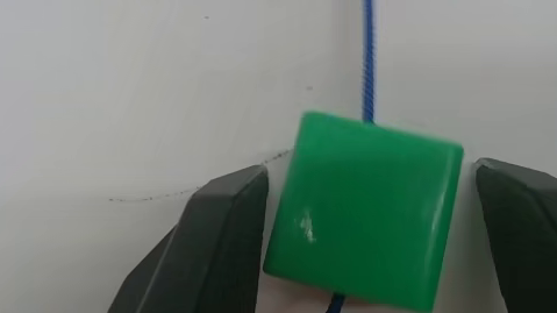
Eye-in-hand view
Prompt: What does the green block near (369,194) measure across? (in cm) Round it. Don't use digits.
Response: three centimetres

Prompt: How far into the scene is the green block near (369,194), counting from the camera? (in cm) Round it. Don't use digits.
Response: eight centimetres

